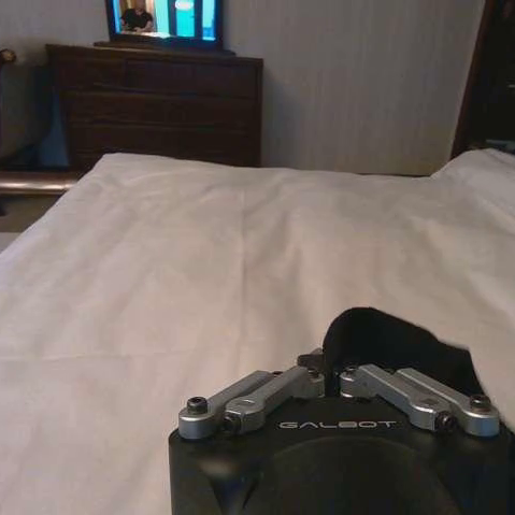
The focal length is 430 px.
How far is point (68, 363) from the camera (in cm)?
45.7
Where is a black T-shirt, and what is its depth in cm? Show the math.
Pixel: (136, 20)
Endpoints: (123, 19), (152, 19)
Size in pixels = 152 - 123 = 29 px
True size ≈ 17.2 cm
Depth = focal length × true size / size in pixels = 430 × 17.2 / 29 = 255.0 cm
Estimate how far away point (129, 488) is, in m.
0.333
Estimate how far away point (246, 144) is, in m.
2.613
